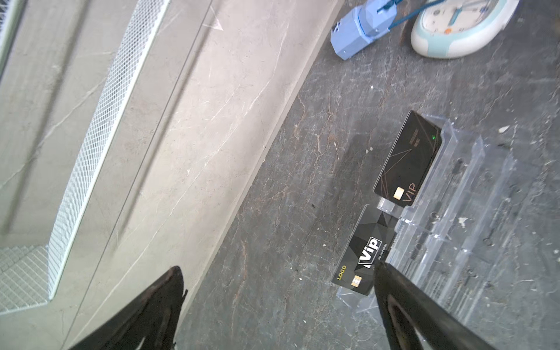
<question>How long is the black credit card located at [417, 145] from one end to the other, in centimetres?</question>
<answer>8.4 centimetres</answer>
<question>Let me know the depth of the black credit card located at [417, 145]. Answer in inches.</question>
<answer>7.9 inches</answer>
